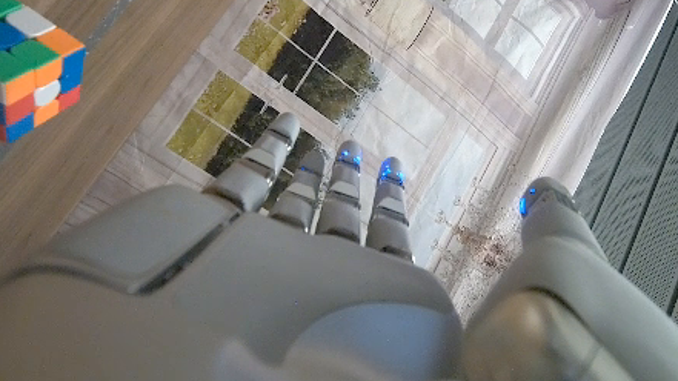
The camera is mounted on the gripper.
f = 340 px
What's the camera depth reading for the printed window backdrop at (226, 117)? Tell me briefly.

Looks like 60.8 cm.

